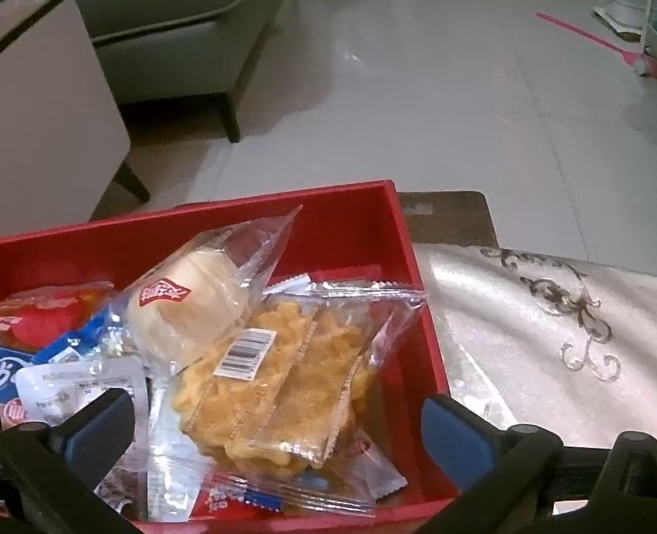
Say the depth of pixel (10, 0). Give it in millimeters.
541 mm

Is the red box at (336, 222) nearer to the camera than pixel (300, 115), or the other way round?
the red box at (336, 222)

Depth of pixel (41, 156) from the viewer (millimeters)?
532 mm

